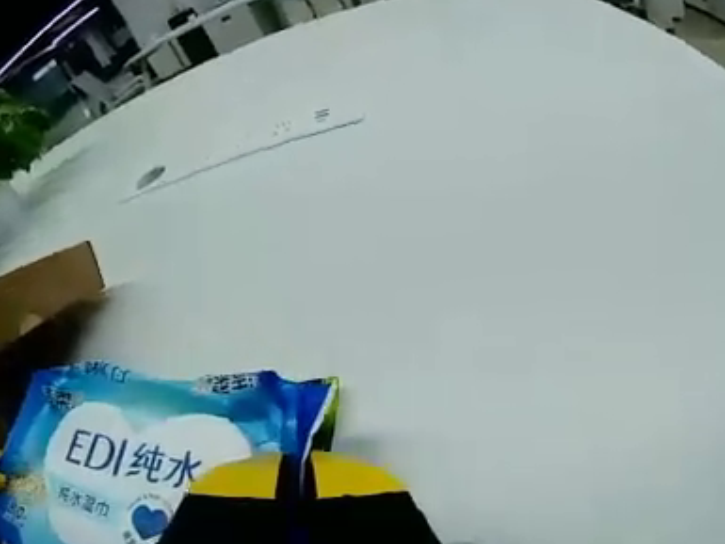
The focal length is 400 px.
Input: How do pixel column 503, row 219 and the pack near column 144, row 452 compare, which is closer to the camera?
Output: pack near column 144, row 452
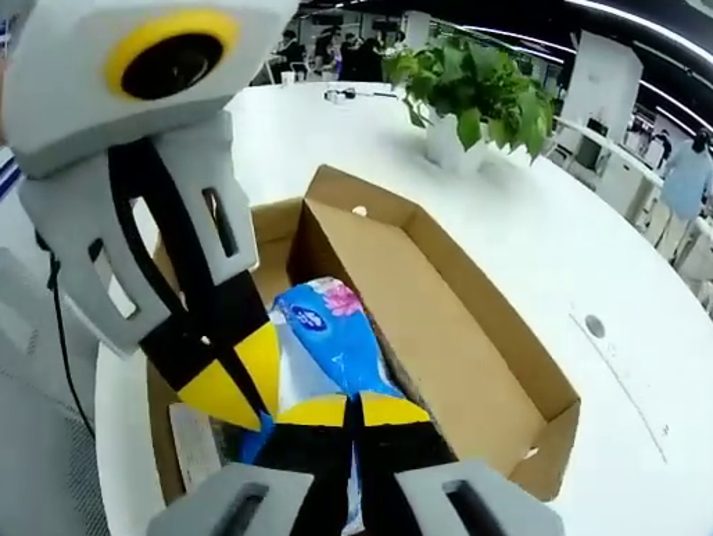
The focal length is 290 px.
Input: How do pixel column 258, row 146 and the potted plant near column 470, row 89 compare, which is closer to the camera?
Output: potted plant near column 470, row 89
